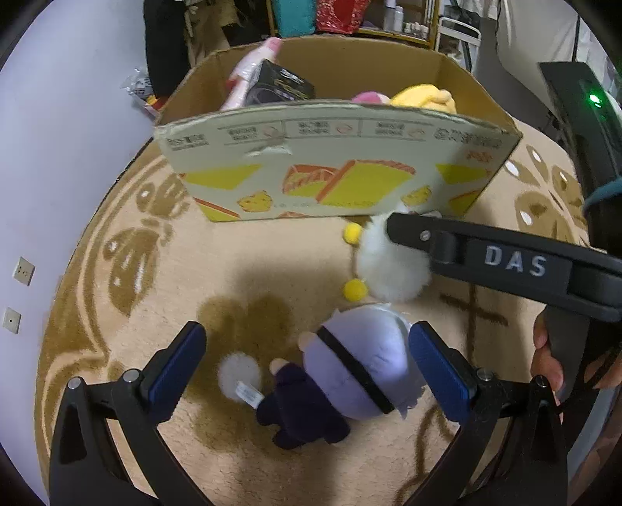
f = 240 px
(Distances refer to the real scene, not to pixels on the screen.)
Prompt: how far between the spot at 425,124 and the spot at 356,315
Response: Close to 12cm.

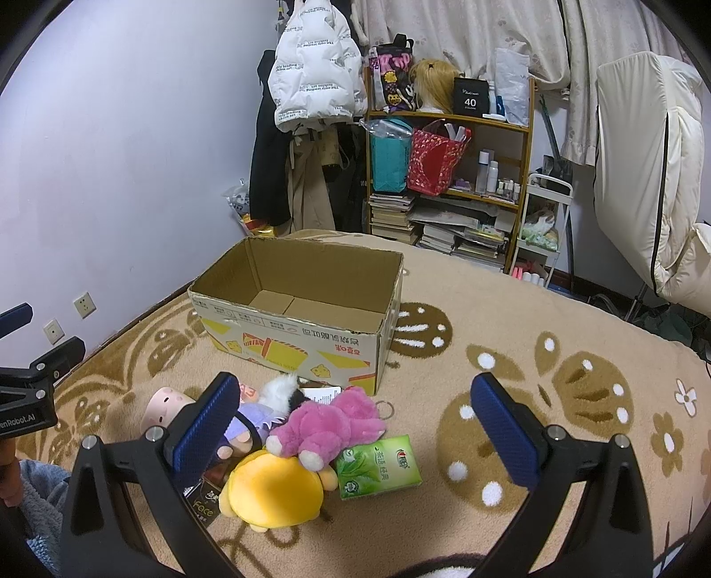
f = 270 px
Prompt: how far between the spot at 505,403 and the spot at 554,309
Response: Close to 47cm.

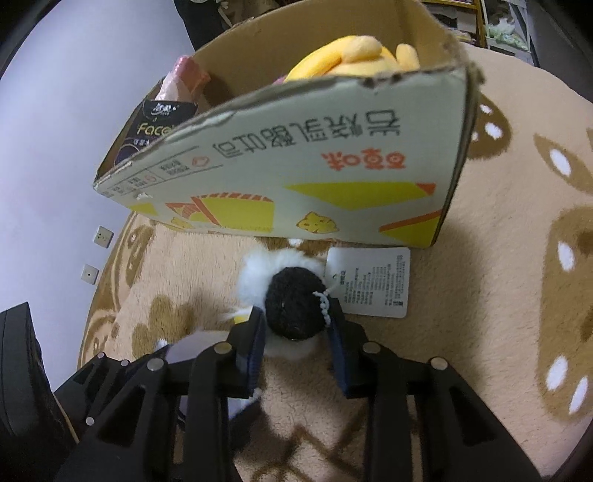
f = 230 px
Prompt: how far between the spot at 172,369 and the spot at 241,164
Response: Close to 8cm.

